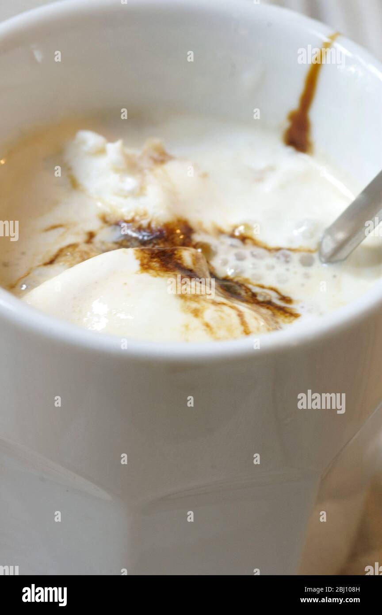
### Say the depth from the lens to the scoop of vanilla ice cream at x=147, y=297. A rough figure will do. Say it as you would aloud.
Nine inches.

